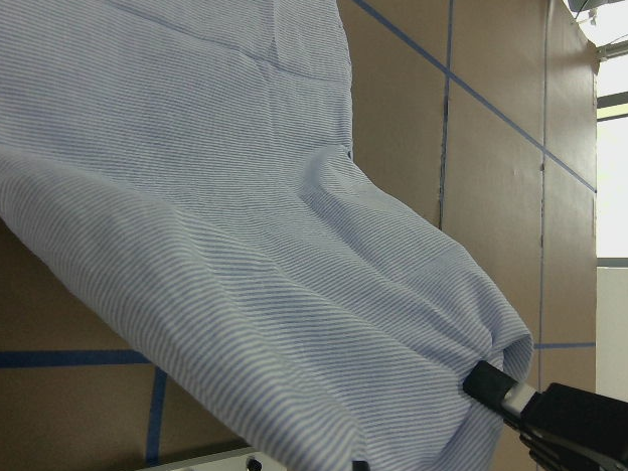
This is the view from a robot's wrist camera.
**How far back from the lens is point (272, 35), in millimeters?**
about 427 millimeters

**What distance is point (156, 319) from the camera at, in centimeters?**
about 18.6 centimeters

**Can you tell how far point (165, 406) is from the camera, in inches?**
about 13.5 inches

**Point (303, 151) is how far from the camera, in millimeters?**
about 452 millimeters

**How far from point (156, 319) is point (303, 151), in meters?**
about 0.294 meters

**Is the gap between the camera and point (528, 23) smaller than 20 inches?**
no

